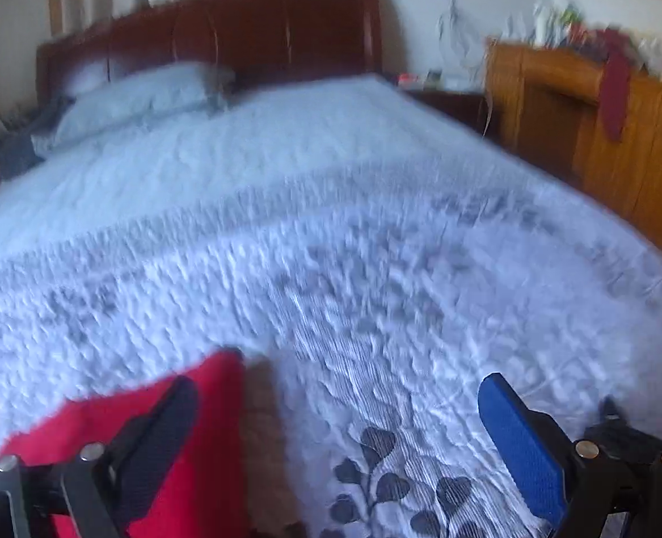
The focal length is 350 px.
(1) Which sits further from the lens, the dark wooden headboard at column 214, row 33 or the spot at pixel column 342, row 119? Format: JSON
Solution: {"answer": "dark wooden headboard at column 214, row 33"}
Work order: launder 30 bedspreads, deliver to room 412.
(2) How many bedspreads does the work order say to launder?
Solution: The work order says to launder 30 bedspreads.
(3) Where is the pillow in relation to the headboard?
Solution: on the bed, in front of the headboard
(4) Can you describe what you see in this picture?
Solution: A bed with a pale, leaf-patterned quilted cover stands in a bedroom with wooden furniture, and a bright red cloth item lies near your gripper.
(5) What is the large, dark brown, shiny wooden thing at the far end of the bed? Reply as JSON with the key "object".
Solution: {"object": "headboard"}
(6) More than 440 mm between the camera and the spot at pixel column 500, row 469? Format: JSON
Solution: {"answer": false}
